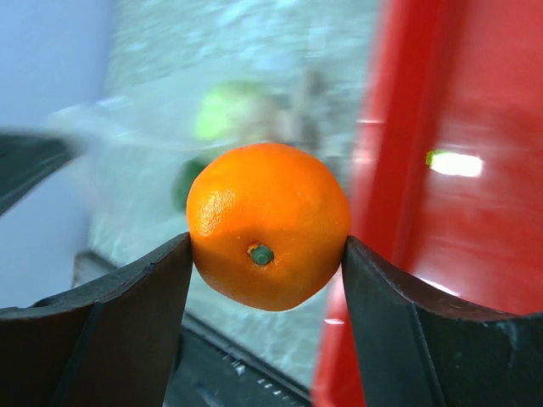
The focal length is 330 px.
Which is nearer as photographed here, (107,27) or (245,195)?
(245,195)

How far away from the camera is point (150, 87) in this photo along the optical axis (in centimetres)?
56.2

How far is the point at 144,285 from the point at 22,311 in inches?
1.24

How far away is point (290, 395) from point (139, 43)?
0.61 metres

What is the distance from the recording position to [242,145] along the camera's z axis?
12.95 inches

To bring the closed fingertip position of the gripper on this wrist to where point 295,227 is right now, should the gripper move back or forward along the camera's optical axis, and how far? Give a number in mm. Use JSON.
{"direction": "back", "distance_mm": 26}

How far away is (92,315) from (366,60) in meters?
0.32

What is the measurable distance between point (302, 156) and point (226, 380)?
38.0 cm

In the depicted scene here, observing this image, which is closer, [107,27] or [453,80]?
[453,80]

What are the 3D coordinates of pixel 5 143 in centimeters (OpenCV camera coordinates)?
(-15.4, -3.3, 18.6)

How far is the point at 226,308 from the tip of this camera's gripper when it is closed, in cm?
31.0

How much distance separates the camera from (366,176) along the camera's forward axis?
0.765 ft

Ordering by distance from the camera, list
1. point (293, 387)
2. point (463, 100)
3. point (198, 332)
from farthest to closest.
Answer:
point (198, 332), point (293, 387), point (463, 100)

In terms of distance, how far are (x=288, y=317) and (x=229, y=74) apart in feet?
1.03

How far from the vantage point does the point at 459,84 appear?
263 millimetres

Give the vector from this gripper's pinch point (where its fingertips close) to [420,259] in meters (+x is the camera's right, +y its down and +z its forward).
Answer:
(0.124, 0.029, 0.127)

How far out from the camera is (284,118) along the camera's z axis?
14.90 inches

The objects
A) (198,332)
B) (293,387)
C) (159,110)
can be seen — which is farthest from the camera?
(159,110)

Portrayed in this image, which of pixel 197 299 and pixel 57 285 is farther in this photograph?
pixel 57 285

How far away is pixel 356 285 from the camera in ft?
0.38

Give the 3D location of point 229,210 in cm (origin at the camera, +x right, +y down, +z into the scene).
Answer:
(-1.8, 0.3, 12.5)

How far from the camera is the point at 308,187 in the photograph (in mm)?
126

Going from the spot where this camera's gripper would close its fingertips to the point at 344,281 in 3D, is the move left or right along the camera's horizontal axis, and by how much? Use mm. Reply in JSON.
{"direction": "right", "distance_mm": 32}

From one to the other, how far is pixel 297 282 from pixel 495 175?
200 mm

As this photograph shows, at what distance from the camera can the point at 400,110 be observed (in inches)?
9.68

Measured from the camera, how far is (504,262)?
24.0cm

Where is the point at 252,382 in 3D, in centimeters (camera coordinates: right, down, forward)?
(-3.1, 21.4, 39.2)
